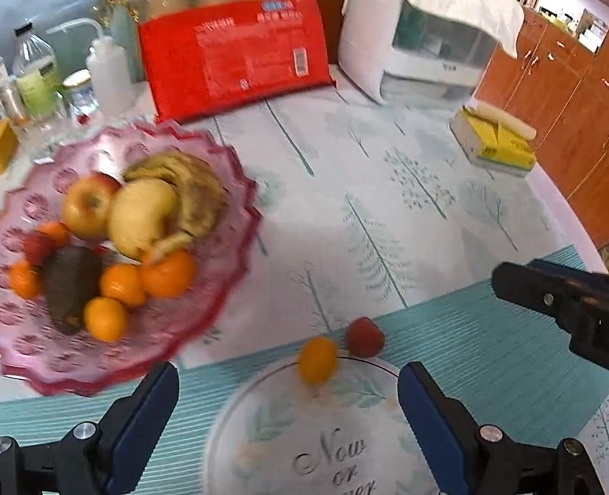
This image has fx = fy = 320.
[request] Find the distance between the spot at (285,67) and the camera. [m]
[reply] It's roughly 0.426 m from the lens.
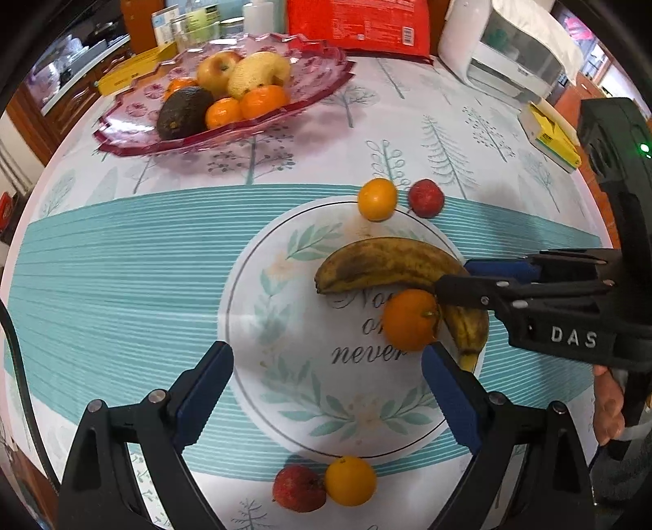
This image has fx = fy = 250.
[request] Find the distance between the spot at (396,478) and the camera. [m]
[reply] It's roughly 0.131 m from the lens.
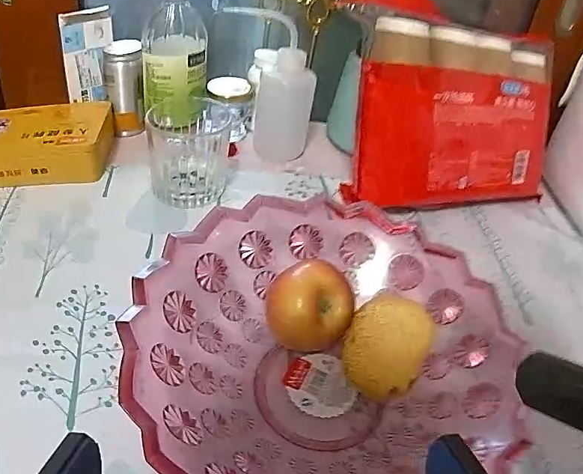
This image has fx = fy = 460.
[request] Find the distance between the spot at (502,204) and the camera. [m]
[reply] It's roughly 0.563 m from the lens.
